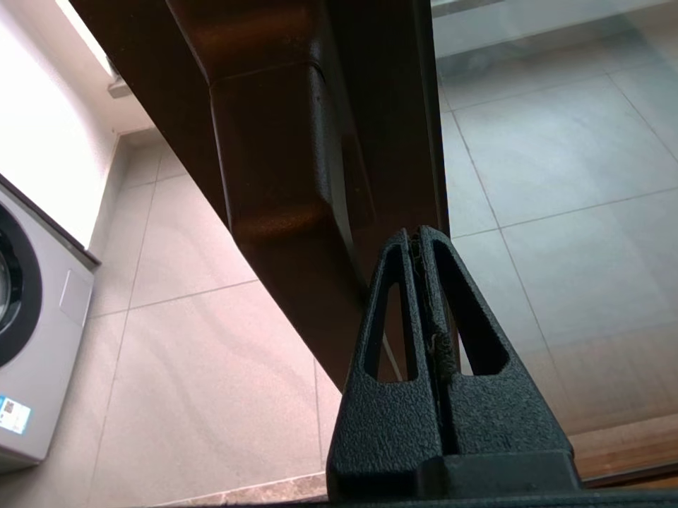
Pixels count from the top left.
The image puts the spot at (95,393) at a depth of 1.38 m.
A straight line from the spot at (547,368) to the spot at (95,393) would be 1.28 m long.
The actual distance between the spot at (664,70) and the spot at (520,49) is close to 0.58 m.
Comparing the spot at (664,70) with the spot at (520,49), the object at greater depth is the spot at (520,49).
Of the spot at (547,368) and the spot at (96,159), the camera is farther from the spot at (96,159).
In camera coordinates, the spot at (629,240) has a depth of 1.31 m.
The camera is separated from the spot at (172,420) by 1.28 m.
